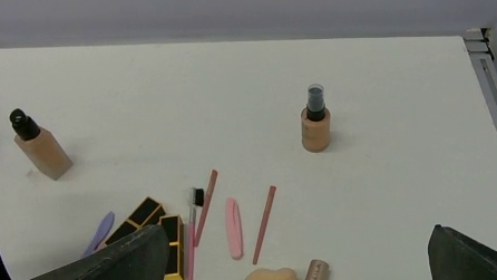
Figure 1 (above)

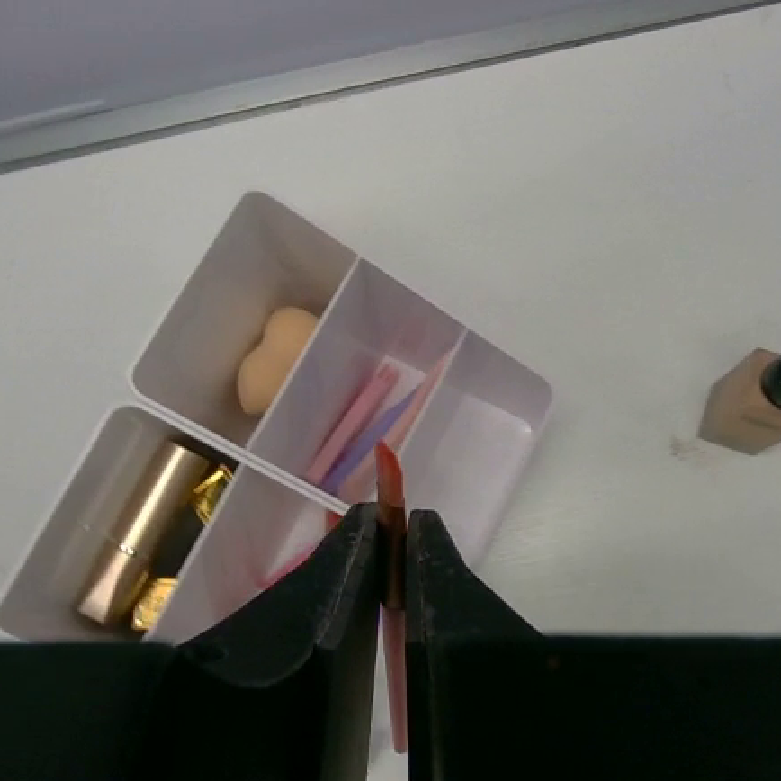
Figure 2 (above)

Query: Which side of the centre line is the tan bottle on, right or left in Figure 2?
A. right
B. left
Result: A
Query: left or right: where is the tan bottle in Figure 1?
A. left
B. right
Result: A
